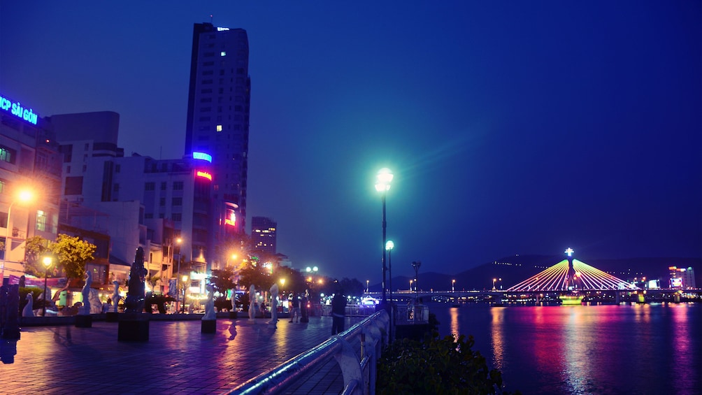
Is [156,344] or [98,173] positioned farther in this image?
[98,173]

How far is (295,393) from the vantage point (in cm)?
746

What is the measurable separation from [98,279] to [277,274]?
1137 inches

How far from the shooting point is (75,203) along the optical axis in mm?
57906

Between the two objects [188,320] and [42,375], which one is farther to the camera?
[188,320]

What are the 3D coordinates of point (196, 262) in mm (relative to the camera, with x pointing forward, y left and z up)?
(76250, 21292, -8940)

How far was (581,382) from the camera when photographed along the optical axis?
32656 millimetres

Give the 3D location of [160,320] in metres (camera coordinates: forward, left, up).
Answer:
(32.53, 11.18, -7.22)

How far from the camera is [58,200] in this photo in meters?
46.6

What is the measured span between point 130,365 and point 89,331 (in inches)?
453

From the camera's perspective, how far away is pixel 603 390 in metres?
30.1

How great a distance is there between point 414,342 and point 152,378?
437cm

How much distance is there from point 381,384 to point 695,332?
260 ft

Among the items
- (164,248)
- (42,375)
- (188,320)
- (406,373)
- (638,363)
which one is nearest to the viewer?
(406,373)

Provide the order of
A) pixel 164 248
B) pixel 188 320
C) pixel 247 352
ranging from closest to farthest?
pixel 247 352, pixel 188 320, pixel 164 248

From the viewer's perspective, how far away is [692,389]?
31500 mm

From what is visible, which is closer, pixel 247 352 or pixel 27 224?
pixel 247 352

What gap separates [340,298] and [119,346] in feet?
21.3

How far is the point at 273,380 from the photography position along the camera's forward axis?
2344 millimetres

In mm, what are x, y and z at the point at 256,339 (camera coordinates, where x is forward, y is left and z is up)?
(17594, 2983, -4502)

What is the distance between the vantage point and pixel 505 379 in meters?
34.2

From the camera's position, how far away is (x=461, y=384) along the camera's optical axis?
24.6ft

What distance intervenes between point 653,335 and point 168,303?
54.8 meters
